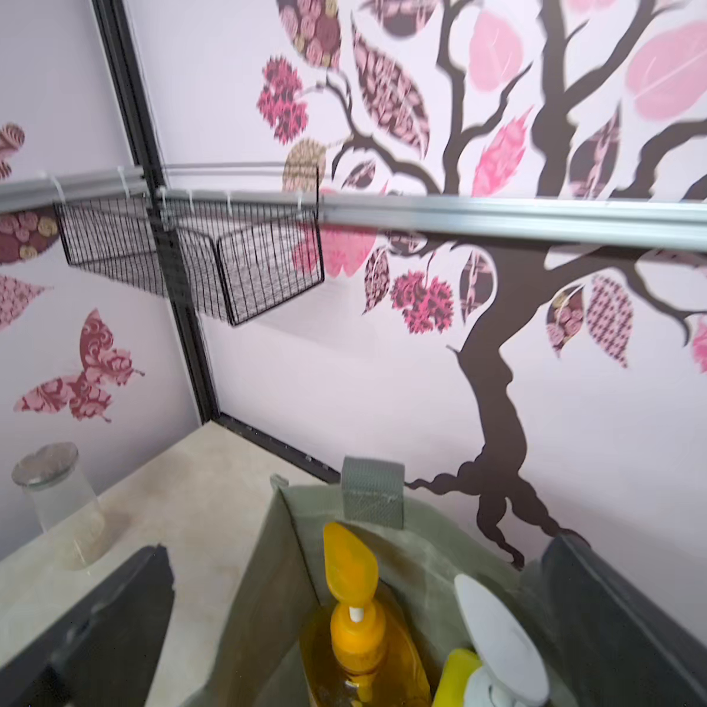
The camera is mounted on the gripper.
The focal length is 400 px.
how far should the hand go to the side and up or down to be in front of the yellow pump bottle @ 356,644
(Unit: cm)
0.3 cm left and 17.2 cm down.
how far till the fingertips are even with the yellow pump bottle @ 356,644
(Unit: cm)
Roughly 7.5 cm ahead of the tips.
